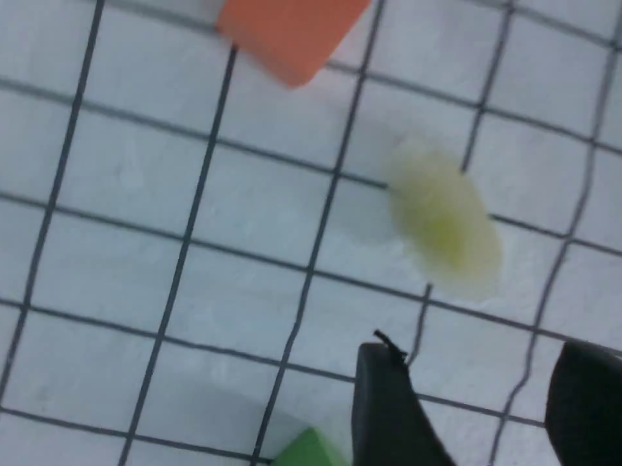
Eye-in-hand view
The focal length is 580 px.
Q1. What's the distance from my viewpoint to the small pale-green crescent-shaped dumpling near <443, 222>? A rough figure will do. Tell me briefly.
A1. The z-distance from the camera to the small pale-green crescent-shaped dumpling near <443, 222> is 9 in.

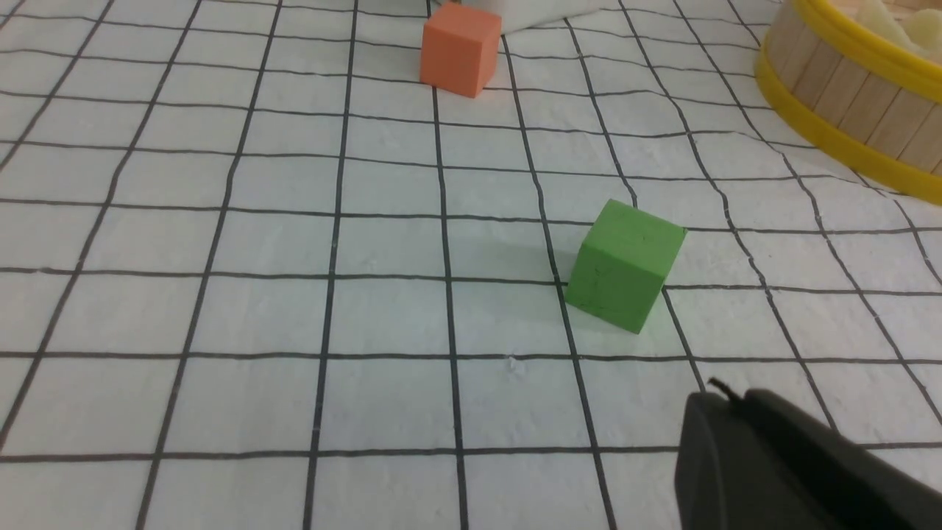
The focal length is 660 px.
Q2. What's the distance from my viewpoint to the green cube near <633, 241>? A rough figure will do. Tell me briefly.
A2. The z-distance from the camera to the green cube near <633, 241> is 10 in.

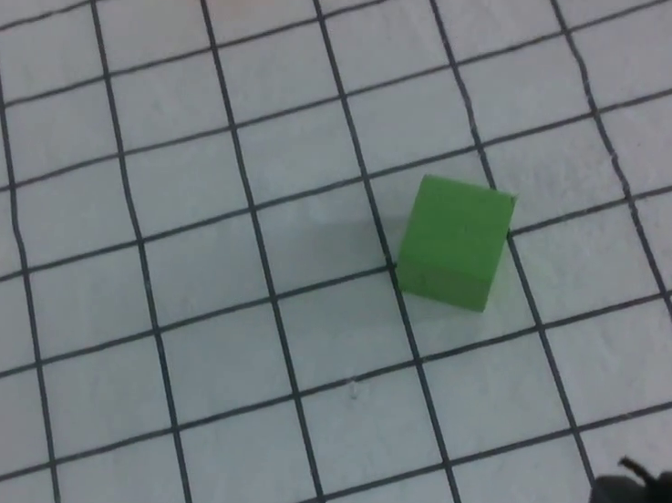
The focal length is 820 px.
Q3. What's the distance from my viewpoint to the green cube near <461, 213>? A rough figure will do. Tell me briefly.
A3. The z-distance from the camera to the green cube near <461, 213> is 12 in.

